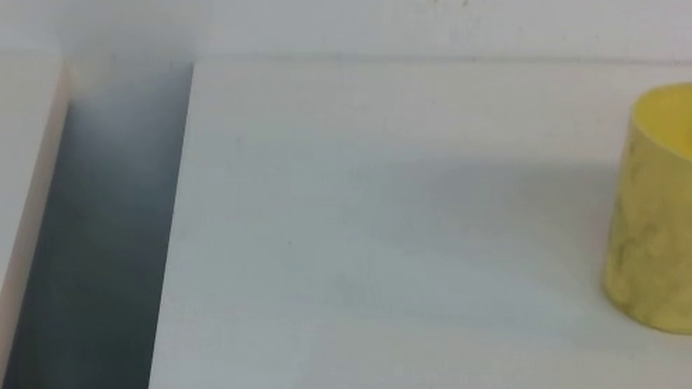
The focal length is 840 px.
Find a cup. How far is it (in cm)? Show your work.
Pixel: (653, 209)
Edge pixels: (648, 91), (648, 325)
Apparent span = 325 - 91 = 234 px
Physical span ≈ 9.8 cm
Distance = focal length × physical span / apparent span = 840 × 9.8 / 234 = 35.2 cm
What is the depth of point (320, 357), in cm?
35.3
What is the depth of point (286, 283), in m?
0.391
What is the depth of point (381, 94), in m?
0.538
